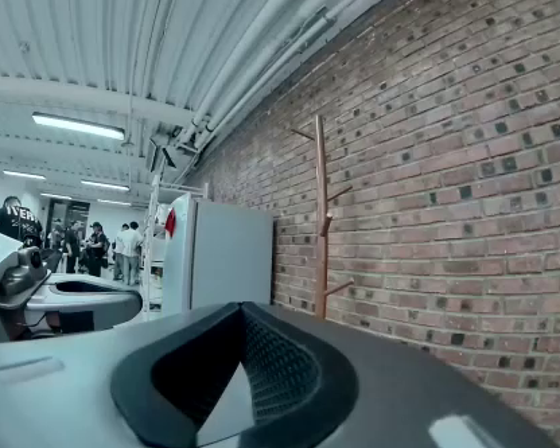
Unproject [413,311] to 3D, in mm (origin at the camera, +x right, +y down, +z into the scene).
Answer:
(485, 314, 656)

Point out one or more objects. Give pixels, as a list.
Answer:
- rack (321, 214)

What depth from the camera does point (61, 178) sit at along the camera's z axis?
2869mm

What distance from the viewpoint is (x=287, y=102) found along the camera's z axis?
131.3cm

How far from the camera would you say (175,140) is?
8.129 feet

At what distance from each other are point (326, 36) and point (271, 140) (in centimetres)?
81.7

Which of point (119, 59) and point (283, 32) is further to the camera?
point (119, 59)

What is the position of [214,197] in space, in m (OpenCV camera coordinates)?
(-0.759, -0.314, 2.266)

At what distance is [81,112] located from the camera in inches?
67.56

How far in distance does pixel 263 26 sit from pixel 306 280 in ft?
4.838

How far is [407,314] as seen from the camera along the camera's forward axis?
0.675 meters

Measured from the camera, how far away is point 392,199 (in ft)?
2.492

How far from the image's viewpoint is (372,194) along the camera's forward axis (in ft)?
2.715

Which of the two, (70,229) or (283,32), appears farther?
(70,229)

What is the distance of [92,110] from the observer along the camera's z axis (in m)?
1.755

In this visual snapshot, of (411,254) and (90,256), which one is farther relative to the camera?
(90,256)

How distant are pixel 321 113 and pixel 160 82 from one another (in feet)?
5.899

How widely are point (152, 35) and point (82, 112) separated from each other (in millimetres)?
1789
